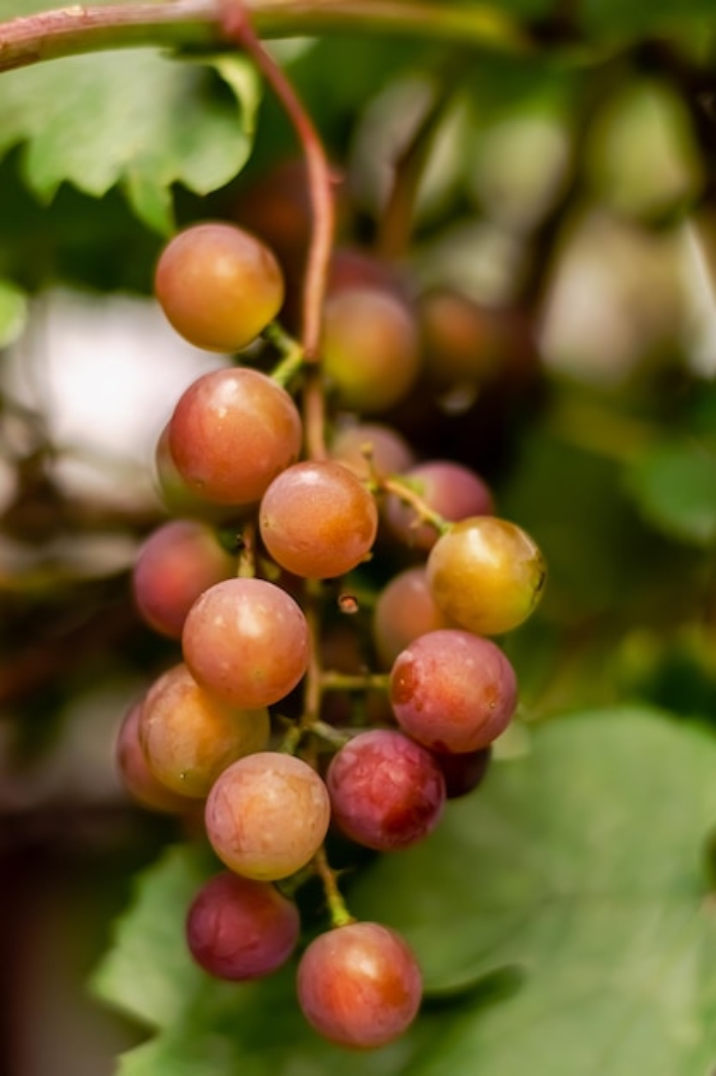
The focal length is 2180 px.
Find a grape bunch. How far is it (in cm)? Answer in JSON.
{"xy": [316, 621], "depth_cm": 30.8}
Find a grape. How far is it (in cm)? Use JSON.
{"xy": [234, 435], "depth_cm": 29.2}
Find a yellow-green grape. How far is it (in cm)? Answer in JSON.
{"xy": [486, 574], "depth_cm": 29.8}
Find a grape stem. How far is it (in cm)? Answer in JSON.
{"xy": [332, 891], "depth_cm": 29.5}
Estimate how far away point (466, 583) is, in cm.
29.9
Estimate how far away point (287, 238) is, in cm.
39.1
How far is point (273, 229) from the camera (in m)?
0.390
